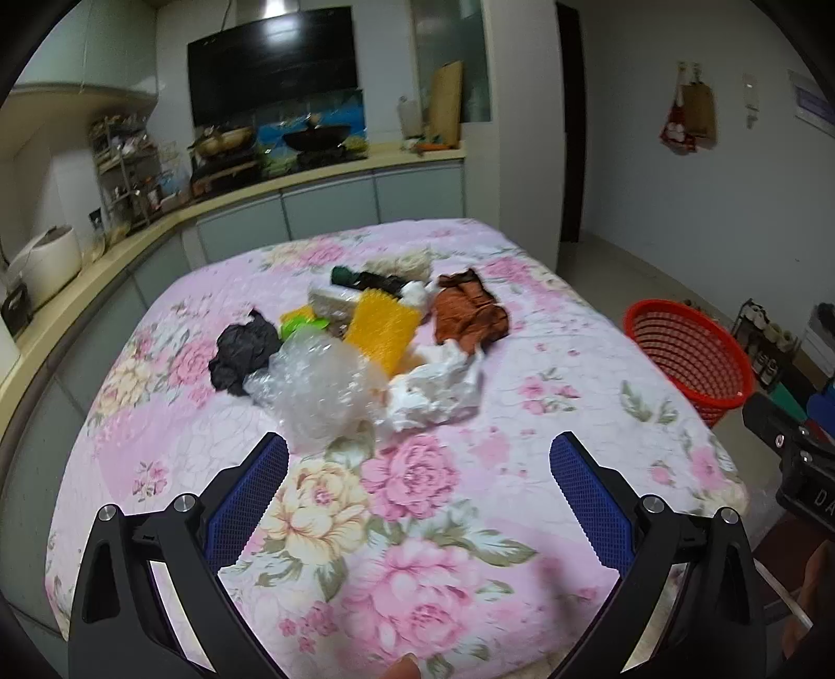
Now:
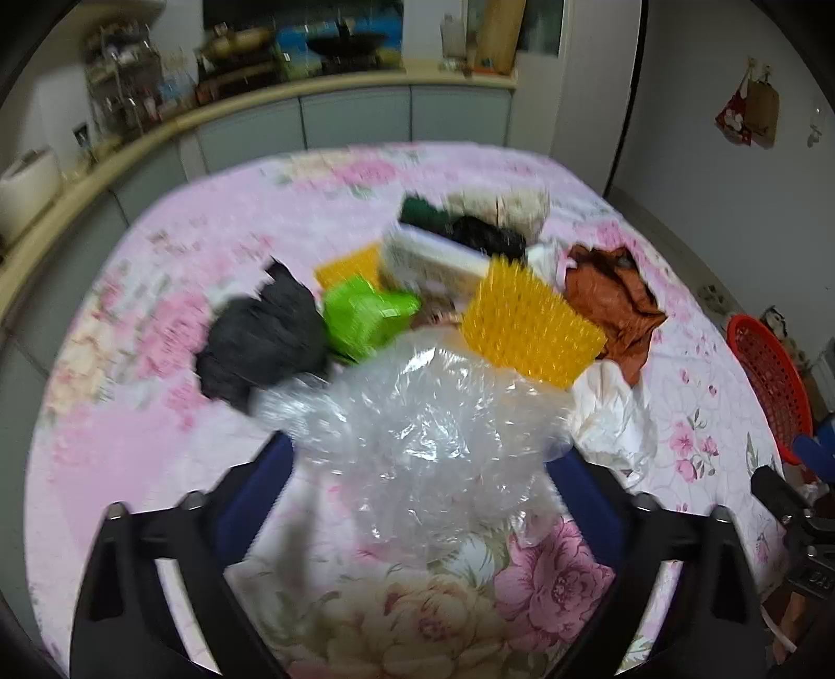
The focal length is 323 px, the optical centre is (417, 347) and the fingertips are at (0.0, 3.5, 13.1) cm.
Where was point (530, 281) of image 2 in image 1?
[381, 299]
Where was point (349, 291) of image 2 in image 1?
[294, 322]
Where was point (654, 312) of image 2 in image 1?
[484, 303]
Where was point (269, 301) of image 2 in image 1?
[250, 327]
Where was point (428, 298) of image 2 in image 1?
[335, 320]
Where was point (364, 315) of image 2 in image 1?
[298, 332]
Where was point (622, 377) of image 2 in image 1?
[458, 347]
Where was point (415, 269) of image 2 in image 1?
[325, 304]
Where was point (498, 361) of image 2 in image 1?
[363, 345]
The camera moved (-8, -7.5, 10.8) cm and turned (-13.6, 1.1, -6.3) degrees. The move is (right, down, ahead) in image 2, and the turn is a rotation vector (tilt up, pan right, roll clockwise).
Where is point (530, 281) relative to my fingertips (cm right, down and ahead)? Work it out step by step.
Match in image 1: (381, 299)
Lens distortion: small
Without the rotation = (381, 299) rotated by (13.6, -1.1, 6.3) degrees = (382, 212)
Shift in x = 382 - 530 = -148 px
Pixels from centre = 382 - 417 = -35 px
Depth = (focal length × move right - pixels from centre × move ahead) / shift = (323 × (-8) - (-35) × 10.8) / (-148) = (-2584 - (-378)) / (-148) = -2206 / (-148) = 14.9 cm
Right of the camera ≈ 5.6 cm
Down from the camera ≈ -3.2 cm
From the fingertips = (right, down, depth) - fingertips = (5.6, -3.2, 14.9) - (0.0, 3.5, 13.1) = (5.6, -6.7, 1.8) cm
Is that point where the fingertips would close? no
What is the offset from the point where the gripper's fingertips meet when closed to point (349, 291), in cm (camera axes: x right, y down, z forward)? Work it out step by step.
Match in image 1: (294, 322)
Lens distortion: small
Without the rotation = (294, 322) rotated by (13.6, -1.1, 6.3) degrees = (288, 227)
Shift in y = 227 - 291 = -64 px
Pixels from centre = 227 - 347 = -120 px
Depth = (focal length × move down - pixels from centre × move ahead) / shift = (323 × (-7.5) - (-120) × 10.8) / (-64) = (-2422.5 - (-1296)) / (-64) = -1126.5 / (-64) = 17.6 cm
Right of the camera = (x - centre x) × depth / focal length = (349 - 417) × 17.6 / 323 = -3.7 cm
Down from the camera = (y - centre y) × depth / focal length = (291 - 347) × 17.6 / 323 = -3.1 cm
From the fingertips = (right, down, depth) - fingertips = (-3.7, -3.1, 17.6) - (0.0, 3.5, 13.1) = (-3.7, -6.6, 4.5) cm
Is that point where the fingertips would close? no
